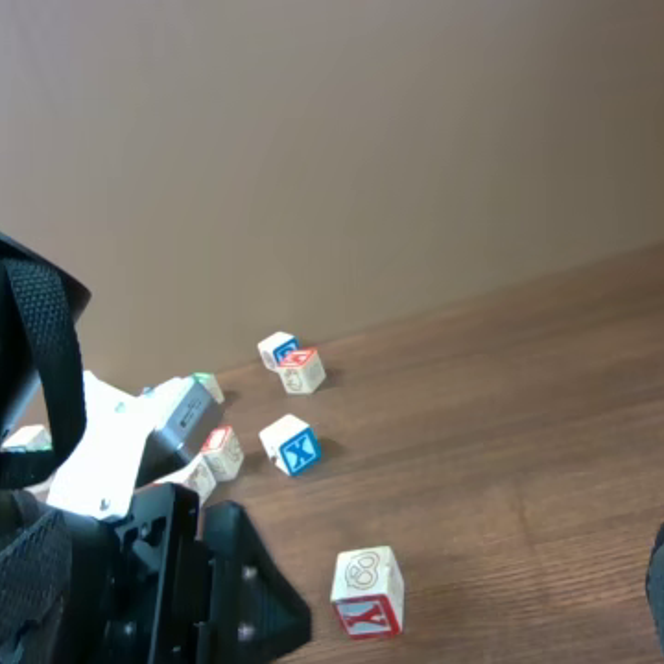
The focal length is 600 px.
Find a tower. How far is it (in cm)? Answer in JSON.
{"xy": [369, 592], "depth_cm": 28.3}
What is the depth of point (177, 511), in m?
0.207
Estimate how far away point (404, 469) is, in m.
0.410
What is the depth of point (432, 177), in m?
0.584
